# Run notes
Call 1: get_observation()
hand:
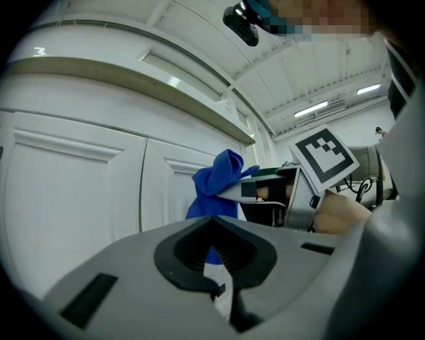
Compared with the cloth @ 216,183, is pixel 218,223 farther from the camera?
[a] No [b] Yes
[a] No
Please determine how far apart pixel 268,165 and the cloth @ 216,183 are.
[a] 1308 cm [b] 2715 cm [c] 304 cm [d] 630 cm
[c] 304 cm
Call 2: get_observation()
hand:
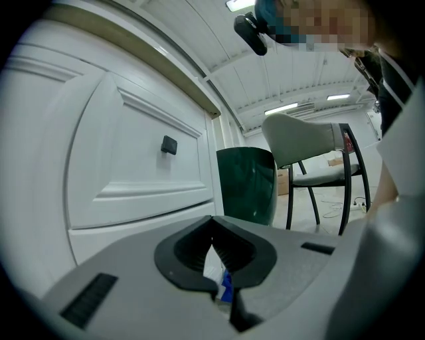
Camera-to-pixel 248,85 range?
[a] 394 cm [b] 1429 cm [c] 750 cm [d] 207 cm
[d] 207 cm
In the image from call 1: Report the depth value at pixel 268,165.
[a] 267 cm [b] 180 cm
[a] 267 cm
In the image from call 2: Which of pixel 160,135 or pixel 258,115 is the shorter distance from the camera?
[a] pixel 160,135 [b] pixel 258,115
[a] pixel 160,135
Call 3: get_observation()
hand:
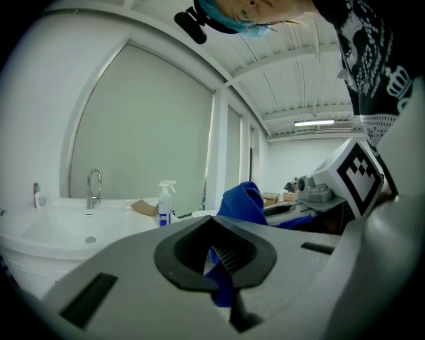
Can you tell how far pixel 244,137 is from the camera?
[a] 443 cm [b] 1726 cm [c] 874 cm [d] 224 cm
[d] 224 cm
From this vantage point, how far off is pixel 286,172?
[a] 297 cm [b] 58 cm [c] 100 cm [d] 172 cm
[a] 297 cm
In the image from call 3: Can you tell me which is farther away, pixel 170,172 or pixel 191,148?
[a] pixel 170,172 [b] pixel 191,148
[b] pixel 191,148
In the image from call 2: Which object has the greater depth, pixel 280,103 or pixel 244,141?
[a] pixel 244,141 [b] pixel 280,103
[a] pixel 244,141
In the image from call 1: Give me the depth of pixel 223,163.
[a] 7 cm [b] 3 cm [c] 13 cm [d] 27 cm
[c] 13 cm
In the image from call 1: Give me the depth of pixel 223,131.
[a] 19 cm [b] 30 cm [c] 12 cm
[b] 30 cm
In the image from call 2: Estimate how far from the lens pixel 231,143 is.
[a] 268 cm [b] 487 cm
[a] 268 cm
